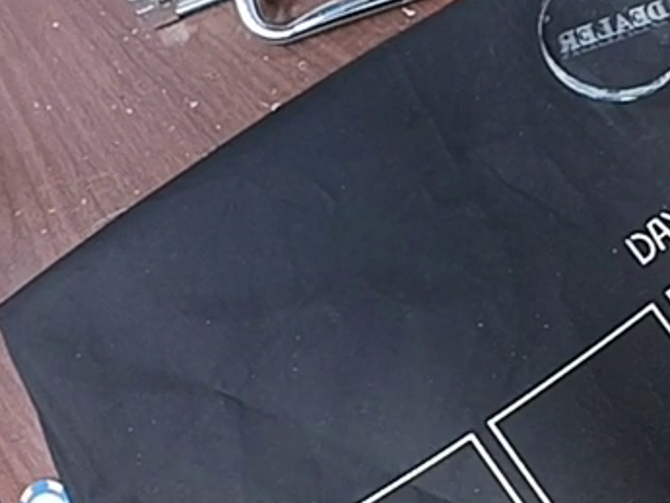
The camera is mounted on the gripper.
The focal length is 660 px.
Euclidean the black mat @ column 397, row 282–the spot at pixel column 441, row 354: 3 centimetres.
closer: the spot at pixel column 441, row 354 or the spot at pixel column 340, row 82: The spot at pixel column 441, row 354.
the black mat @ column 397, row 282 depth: 24 centimetres.
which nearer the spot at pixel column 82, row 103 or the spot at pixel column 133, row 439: The spot at pixel column 133, row 439.
